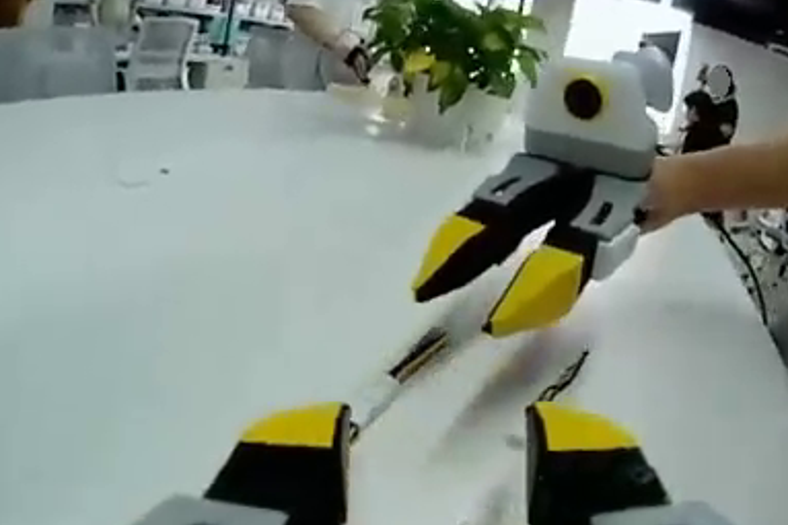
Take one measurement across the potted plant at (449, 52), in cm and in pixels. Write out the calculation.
Actual size ≈ 24.8 cm
Opposite edges: (418, 130), (467, 9)
Apparent size = √((467 − 418)² + (130 − 9)²) = 131 px
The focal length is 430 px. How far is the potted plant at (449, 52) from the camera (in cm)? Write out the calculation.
Distance from the camera = focal length × actual size ÷ apparent size = 430 × 24.8 ÷ 131 = 81.4 cm
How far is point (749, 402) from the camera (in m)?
0.21
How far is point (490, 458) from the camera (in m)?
0.15
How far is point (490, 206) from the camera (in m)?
0.21
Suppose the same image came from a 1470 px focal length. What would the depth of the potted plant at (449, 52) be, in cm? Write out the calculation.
Distance from the camera = focal length × actual size ÷ apparent size = 1470 × 24.8 ÷ 131 = 278.3 cm
